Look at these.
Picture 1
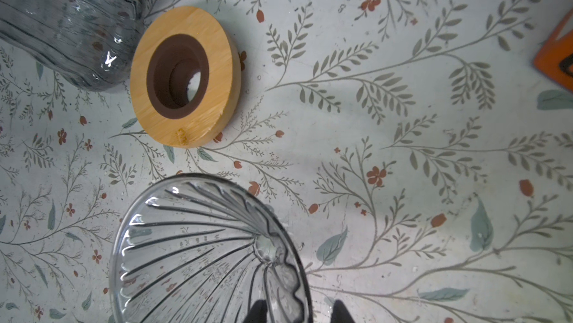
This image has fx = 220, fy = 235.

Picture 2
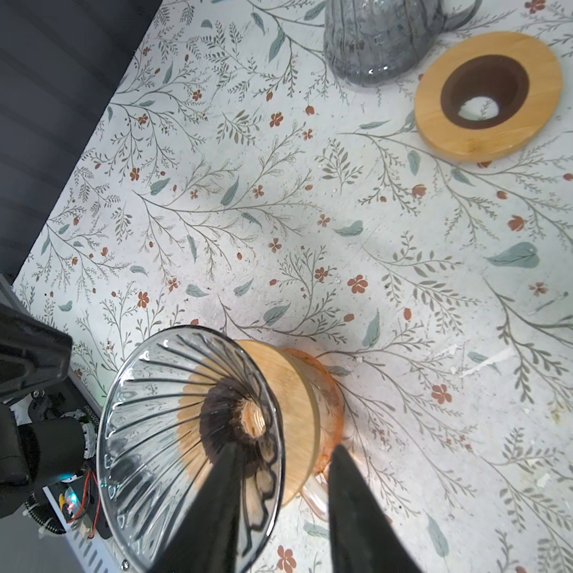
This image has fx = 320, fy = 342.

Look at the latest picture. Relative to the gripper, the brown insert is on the right.
